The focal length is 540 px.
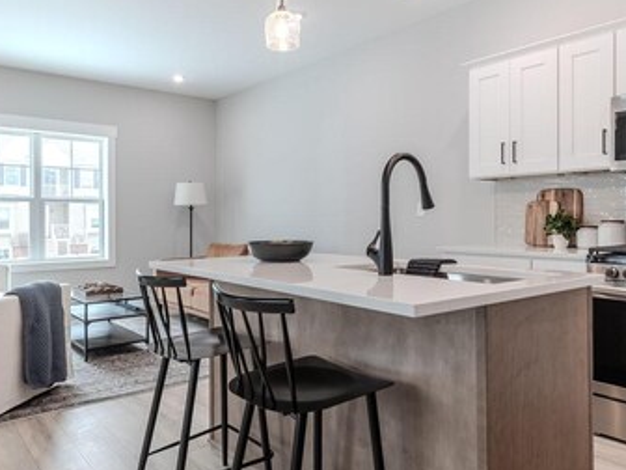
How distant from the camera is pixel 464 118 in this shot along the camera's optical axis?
404 cm

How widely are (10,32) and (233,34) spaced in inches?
75.4

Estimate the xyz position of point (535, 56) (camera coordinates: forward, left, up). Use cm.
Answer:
(335, -137, 110)

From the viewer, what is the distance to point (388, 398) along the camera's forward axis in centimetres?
178

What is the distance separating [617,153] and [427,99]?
5.57 feet

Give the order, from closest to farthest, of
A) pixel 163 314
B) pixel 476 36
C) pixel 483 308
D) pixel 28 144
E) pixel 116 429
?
1. pixel 483 308
2. pixel 163 314
3. pixel 116 429
4. pixel 476 36
5. pixel 28 144

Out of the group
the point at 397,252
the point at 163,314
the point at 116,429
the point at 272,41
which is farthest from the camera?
the point at 397,252

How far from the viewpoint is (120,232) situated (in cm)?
643

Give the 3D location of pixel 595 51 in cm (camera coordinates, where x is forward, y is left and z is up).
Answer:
(307, -159, 103)

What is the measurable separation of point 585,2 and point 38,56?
4.82 m

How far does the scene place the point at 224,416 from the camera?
7.87 feet

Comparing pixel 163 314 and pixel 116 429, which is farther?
pixel 116 429

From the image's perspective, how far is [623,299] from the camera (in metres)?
2.69

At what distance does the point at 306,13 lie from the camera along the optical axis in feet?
14.0

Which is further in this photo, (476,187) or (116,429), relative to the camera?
(476,187)

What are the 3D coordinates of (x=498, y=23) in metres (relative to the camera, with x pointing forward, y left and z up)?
(3.83, -1.31, 1.50)

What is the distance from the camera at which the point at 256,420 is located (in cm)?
244

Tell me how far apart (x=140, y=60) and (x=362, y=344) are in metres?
4.58

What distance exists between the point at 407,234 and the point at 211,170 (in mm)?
3449

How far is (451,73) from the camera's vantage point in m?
4.16

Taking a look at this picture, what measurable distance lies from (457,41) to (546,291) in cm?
304

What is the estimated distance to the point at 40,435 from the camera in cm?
282

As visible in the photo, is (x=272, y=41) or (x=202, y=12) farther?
(x=202, y=12)
